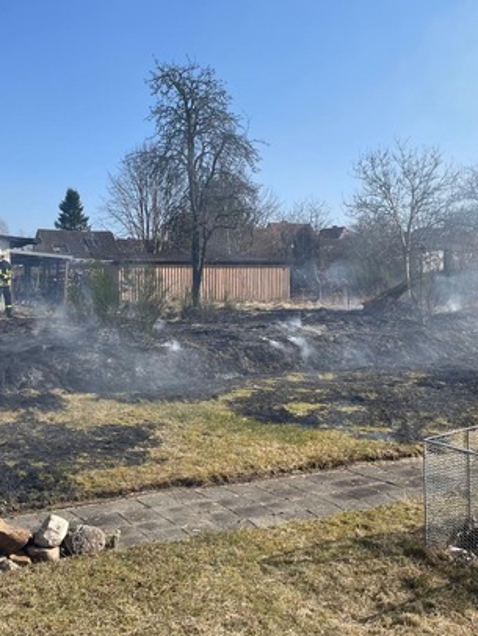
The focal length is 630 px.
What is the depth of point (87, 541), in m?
4.531
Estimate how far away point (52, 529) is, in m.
4.457
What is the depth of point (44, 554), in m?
4.359
